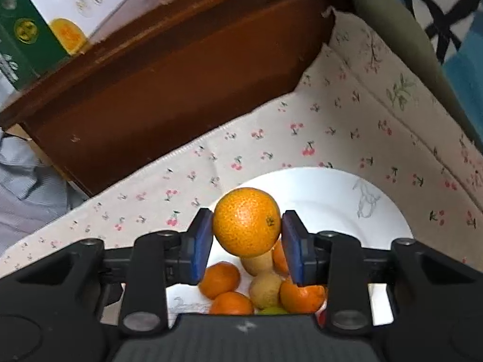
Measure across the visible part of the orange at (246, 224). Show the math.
True size ≈ 2.9 cm
Endpoints: (246, 187), (246, 256)
Size in pixels = 256 - 187 = 69 px
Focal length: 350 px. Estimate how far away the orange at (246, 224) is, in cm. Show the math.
Depth = focal length × true size / size in pixels = 350 × 2.9 / 69 = 14.7 cm
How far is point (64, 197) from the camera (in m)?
0.690
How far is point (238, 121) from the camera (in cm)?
40.7
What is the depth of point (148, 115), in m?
0.433
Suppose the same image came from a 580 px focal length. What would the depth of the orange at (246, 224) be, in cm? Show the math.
Depth = focal length × true size / size in pixels = 580 × 2.9 / 69 = 24.4 cm
